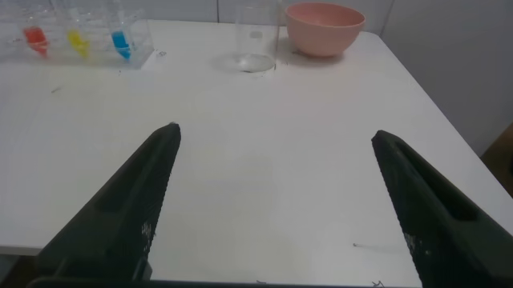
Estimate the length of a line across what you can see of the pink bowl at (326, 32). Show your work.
True span ≈ 12.5 cm
Opposite edges: (288, 29), (361, 29)
Span in pixels = 361 - 288 = 73 px
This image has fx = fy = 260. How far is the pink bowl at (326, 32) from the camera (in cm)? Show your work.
Distance from the camera = focal length × true span / span in pixels = 260 × 12.5 / 73 = 44.5 cm
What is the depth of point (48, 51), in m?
0.453
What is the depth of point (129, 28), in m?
0.425
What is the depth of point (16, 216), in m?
0.234
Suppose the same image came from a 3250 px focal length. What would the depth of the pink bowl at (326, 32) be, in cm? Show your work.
Distance from the camera = focal length × true span / span in pixels = 3250 × 12.5 / 73 = 556.5 cm
